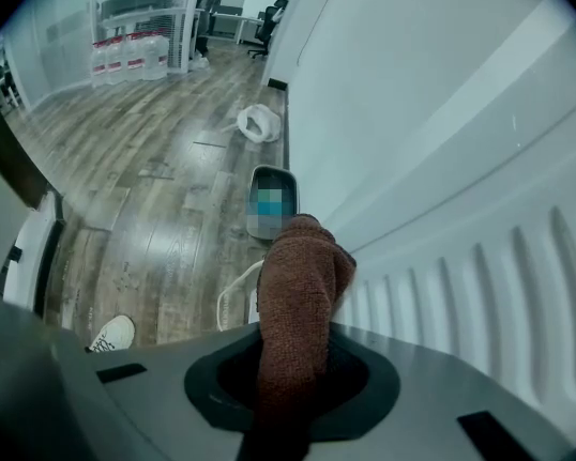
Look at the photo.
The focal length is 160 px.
how far away is the brown cloth @ (301, 271) from the camera in this shot
Round it. Answer in a sentence.
It's roughly 8 centimeters from the lens.
Find the distance between the point at (278, 183) and the camera. Round it. Answer in a sentence.
It's 66 centimeters away.
At what distance from the camera does the point at (169, 247) appear? Round it. Tell me briefly.
54 centimeters, roughly.
Which is closer to where the photo was taken from, the point at (288, 122) or the point at (368, 96)? Tell me briefly.
The point at (368, 96), I think.
